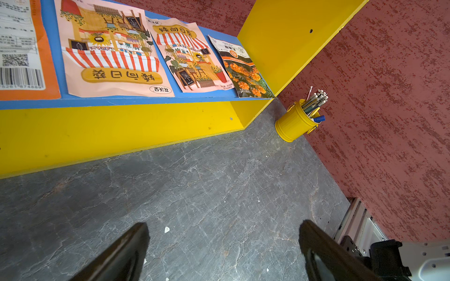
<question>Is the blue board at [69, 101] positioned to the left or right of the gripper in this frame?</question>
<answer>left</answer>
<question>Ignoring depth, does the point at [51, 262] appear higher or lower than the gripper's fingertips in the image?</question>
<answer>lower</answer>
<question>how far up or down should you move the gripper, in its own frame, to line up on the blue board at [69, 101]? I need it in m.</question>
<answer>0.048 up</answer>
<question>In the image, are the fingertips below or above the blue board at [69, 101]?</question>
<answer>below</answer>
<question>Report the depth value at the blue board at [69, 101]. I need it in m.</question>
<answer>0.160</answer>
